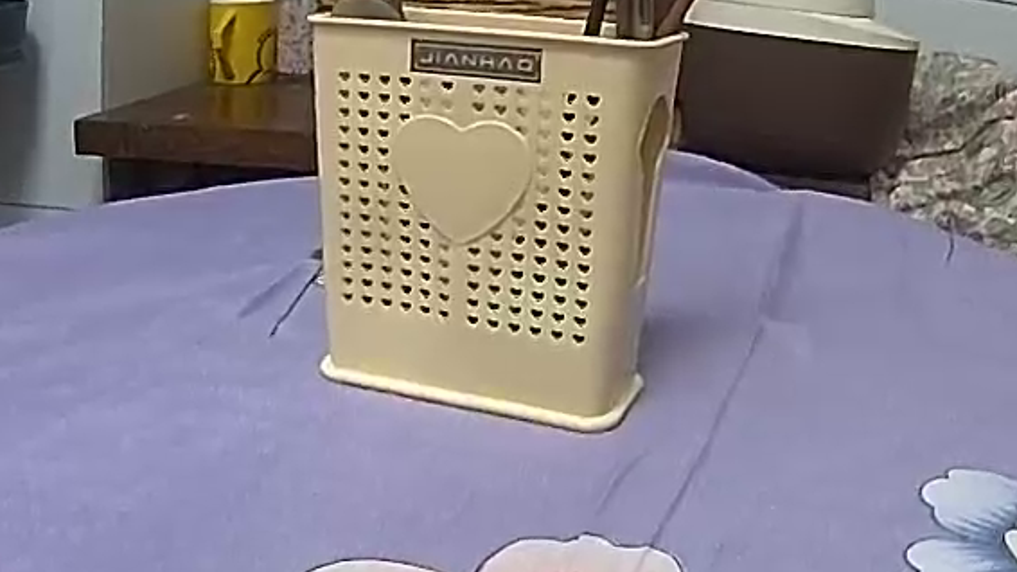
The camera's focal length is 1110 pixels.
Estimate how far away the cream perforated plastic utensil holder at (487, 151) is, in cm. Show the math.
True span: about 13.6 cm
Edge pixels: (322, 201), (651, 235)
Apparent span = sqrt((651 - 322)^2 + (235 - 201)^2) = 331 px
Distance = focal length * true span / apparent span = 1110 * 13.6 / 331 = 45.6 cm
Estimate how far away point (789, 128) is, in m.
0.949
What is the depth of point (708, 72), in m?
0.956
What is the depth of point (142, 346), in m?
0.484
